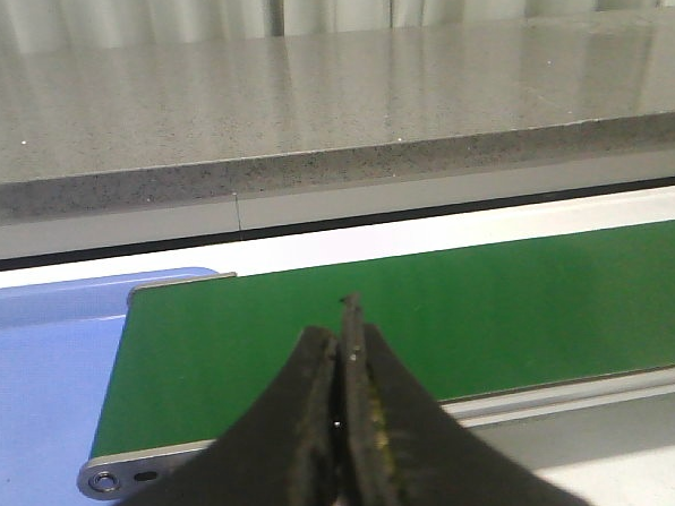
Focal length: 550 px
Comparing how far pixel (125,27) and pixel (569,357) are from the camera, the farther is pixel (125,27).
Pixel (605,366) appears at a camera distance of 32.3 cm.
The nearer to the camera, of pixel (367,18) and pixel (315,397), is pixel (315,397).
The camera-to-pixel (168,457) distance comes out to 29.0 cm.
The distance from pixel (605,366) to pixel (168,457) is 24.5 cm.
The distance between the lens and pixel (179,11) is 99.3 cm.
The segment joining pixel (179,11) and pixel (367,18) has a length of 34.6 cm.
